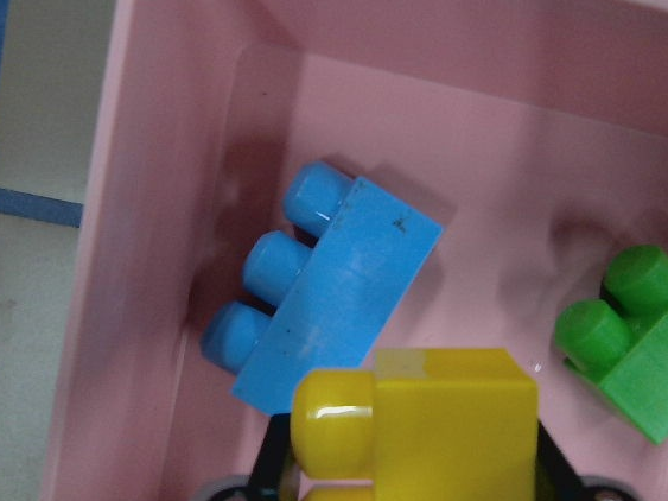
Question: Is the green block located at (x=656, y=350) higher or lower than the gripper's aim point in the wrist camera, and by what distance, in centimeters?
Answer: Up by 0.7 centimetres

Question: I need to line up with the green block located at (x=656, y=350). How far sideways, in centimeters?
Answer: Right by 10.2 centimetres

